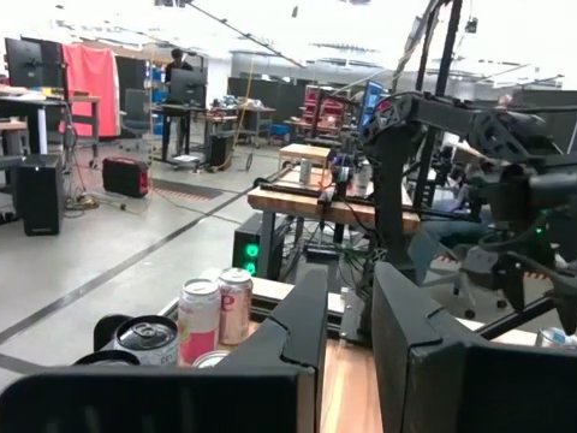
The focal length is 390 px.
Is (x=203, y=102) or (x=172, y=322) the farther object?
(x=203, y=102)

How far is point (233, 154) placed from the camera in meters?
5.98

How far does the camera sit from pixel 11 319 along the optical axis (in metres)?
2.04

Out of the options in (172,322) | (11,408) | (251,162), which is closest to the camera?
(11,408)

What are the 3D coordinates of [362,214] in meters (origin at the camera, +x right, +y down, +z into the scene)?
(0.321, -0.008, 1.686)

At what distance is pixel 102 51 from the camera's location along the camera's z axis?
4990 mm

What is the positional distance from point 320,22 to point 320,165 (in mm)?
3407

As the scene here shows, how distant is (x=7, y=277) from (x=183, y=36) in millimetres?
3797

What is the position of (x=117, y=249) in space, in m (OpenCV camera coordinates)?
(-1.323, 0.256, 3.032)

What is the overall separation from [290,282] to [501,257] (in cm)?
213.1

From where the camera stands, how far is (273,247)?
2.09m

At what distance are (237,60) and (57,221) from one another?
123.65 inches

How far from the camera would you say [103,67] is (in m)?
5.06

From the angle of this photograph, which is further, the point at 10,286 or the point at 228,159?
the point at 228,159

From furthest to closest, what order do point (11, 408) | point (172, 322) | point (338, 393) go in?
point (338, 393) → point (172, 322) → point (11, 408)

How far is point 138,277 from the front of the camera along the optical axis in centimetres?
263.1

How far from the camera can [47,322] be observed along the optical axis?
2.05m

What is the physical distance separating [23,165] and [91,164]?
195.8 cm

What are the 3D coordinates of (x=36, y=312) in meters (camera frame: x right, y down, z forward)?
(-1.375, 0.522, 2.137)

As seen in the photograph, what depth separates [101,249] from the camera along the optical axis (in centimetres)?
300.3

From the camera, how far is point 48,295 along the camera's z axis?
2.31m

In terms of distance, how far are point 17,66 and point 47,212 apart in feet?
5.09

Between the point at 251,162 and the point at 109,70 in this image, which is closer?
the point at 109,70
